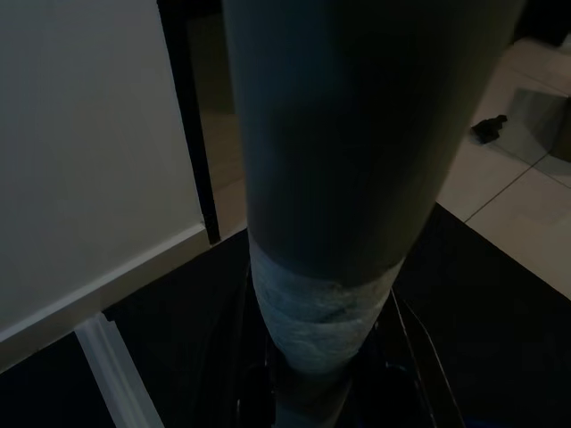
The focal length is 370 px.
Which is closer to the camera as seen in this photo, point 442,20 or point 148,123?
point 442,20

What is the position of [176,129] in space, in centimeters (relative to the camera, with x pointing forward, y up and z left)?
(61.9, 14.4, 19.5)

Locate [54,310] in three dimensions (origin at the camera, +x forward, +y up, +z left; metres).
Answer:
(0.669, -0.182, 0.439)

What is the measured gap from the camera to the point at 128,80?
50.9cm

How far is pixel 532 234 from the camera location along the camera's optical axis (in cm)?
96.2

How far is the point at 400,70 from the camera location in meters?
0.04

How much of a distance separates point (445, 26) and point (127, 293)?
2.784 feet

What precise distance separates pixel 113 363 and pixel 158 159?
1.326ft

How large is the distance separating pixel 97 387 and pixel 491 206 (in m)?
1.05

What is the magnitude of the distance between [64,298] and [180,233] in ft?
0.82

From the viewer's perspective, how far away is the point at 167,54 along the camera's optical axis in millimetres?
522

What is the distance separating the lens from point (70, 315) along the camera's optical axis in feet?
2.30

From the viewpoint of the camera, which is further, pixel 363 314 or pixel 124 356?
pixel 124 356

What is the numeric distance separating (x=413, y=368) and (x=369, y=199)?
3.2 cm

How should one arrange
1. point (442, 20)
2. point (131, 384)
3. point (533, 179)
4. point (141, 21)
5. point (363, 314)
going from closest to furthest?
point (442, 20) → point (363, 314) → point (141, 21) → point (131, 384) → point (533, 179)

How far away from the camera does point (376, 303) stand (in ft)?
0.21

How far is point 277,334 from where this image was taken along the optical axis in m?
0.07

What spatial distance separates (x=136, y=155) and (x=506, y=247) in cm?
89.6

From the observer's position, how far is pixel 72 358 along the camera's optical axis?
69.5 cm

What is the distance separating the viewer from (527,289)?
2.748ft

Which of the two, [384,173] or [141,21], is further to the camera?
[141,21]

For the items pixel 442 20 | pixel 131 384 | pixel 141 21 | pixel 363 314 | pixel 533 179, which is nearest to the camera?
pixel 442 20

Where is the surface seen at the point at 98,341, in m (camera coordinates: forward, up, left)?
(0.717, -0.257, 0.382)
